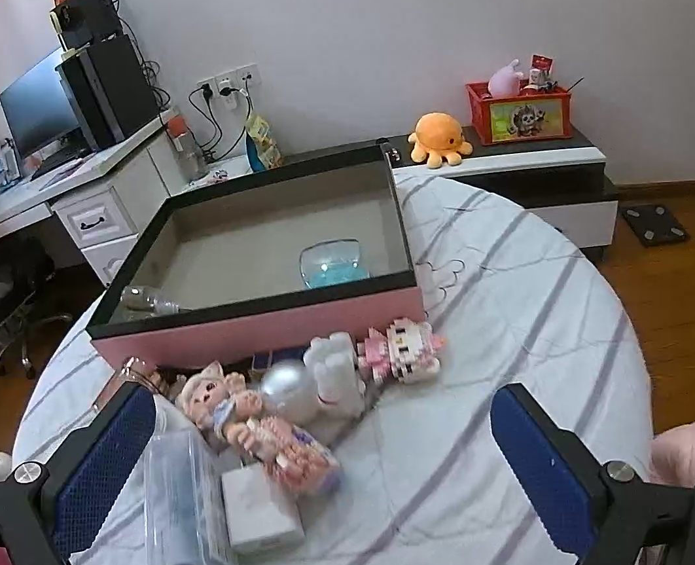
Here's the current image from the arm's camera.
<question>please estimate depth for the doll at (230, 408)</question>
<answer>Approximately 237mm</answer>
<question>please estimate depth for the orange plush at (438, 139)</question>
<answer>Approximately 1126mm</answer>
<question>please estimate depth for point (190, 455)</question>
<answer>Approximately 190mm</answer>
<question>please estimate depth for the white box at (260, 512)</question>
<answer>Approximately 191mm</answer>
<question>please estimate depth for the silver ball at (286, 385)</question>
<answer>Approximately 241mm</answer>
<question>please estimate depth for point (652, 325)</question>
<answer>Approximately 979mm</answer>
